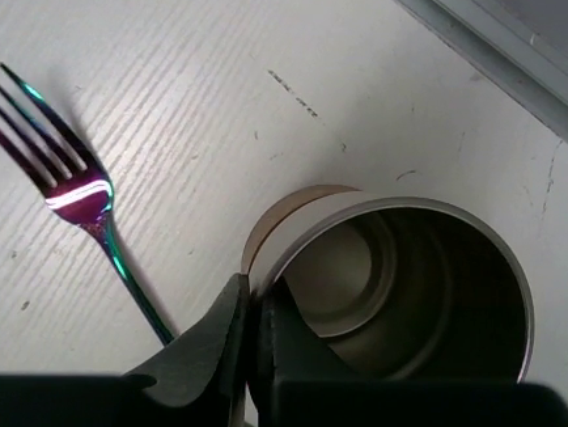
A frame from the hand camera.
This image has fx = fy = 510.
The depth at the upright cup at 412,290 is 0.186 m.
From where the picture was taken, point 495,379 is about 0.152 m away.
Of point 236,24 and point 265,320, the more distant from the viewpoint is point 236,24.
Point 309,71 and point 217,352 differ in depth, and the closer of them is point 217,352.
From where the picture was taken, the fork at 79,191 is about 0.206 m away.
Taking depth into account, the fork at 79,191 and the upright cup at 412,290 are 0.136 m apart.
Relative to the camera, point 75,132 sits at a depth of 0.204 m.
The straight-line distance between point 495,379 and point 309,71 is 0.132 m.
